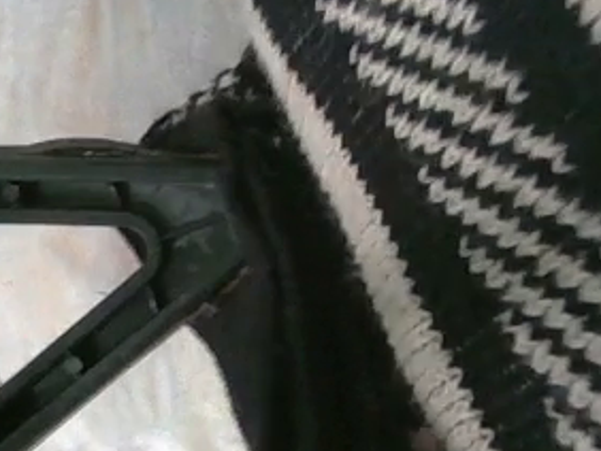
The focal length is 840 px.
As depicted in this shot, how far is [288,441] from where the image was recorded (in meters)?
0.10

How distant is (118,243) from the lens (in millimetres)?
207

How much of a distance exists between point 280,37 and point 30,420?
0.06 m

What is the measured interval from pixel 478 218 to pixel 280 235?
0.099ft

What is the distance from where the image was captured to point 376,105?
0.09 meters

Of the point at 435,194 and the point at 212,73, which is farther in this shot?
the point at 212,73

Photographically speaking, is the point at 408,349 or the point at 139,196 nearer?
the point at 408,349

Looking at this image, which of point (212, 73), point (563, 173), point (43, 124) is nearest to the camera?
point (563, 173)

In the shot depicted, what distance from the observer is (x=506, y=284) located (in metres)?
0.08

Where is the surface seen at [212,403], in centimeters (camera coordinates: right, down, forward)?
(-1.8, 3.5, 16.7)

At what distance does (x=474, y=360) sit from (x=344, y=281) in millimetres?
21

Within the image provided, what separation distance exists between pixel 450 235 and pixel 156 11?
106 mm

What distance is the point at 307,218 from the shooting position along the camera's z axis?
0.10 m

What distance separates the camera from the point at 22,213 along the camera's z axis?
0.369 ft

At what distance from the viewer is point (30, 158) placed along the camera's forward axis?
11.2 cm

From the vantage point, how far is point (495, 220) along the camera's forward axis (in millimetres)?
78

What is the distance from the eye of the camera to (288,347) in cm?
9.8

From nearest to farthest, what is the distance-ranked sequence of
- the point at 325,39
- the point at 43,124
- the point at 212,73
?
1. the point at 325,39
2. the point at 212,73
3. the point at 43,124

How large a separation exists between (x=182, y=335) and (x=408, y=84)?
0.10 metres

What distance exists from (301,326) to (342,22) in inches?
1.39

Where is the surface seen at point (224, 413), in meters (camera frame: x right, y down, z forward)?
(-0.015, 0.036, 0.162)

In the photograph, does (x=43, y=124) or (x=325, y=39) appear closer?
(x=325, y=39)

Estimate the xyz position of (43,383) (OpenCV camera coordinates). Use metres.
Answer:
(-0.036, 0.022, 0.115)
